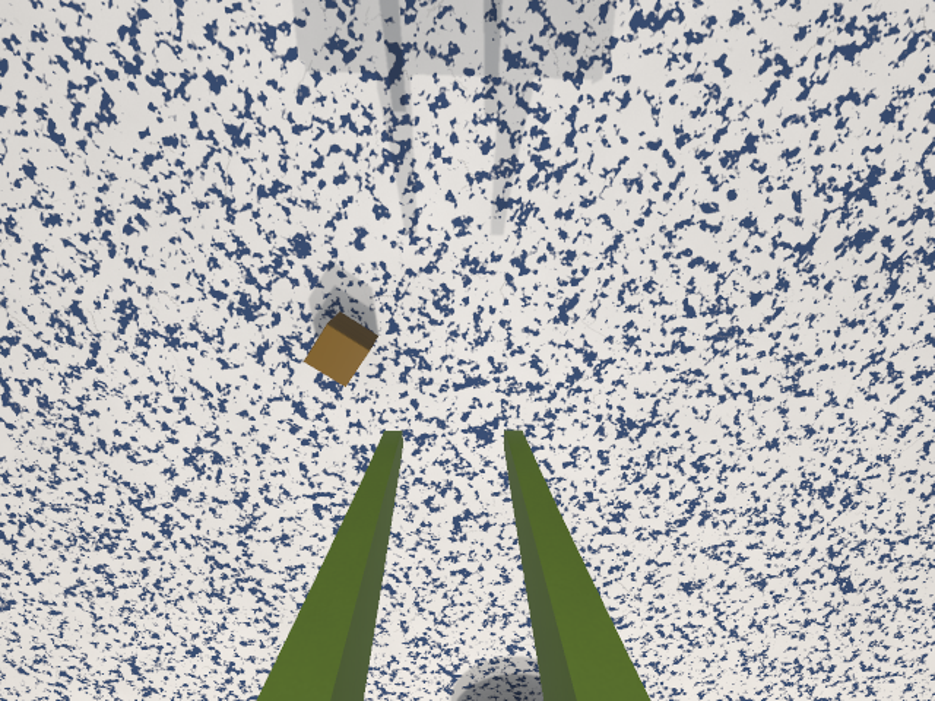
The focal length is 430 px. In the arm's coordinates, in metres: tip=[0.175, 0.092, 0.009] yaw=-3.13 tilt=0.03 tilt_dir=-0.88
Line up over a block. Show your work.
Block: pixel (341, 348)
Spot straight below the gripper: (456, 342)
Gap right in the picture ≈ -0.056 m
Gap up in the picture ≈ 0.005 m
Picture right, in the arm's axes = (cos(yaw), sin(yaw)) = (cos(-3.13), sin(-3.13)) = (-1.000, -0.012)
Picture up, in the arm's axes = (-sin(yaw), cos(yaw)) = (0.012, -1.000)
Move = gap right × picture right + gap up × picture up = -0.056 × (-1.000, -0.012) + 0.005 × (0.012, -1.000) = (0.056, -0.004) m
Target = tip + move = (0.175, 0.092) + (0.056, -0.004) = (0.231, 0.088) m
Length of the move = √(0.056² + (-0.004)²) = 0.056 m
Already lined up (within 0.02 m)? 0.056 ≥ 0.02, so no
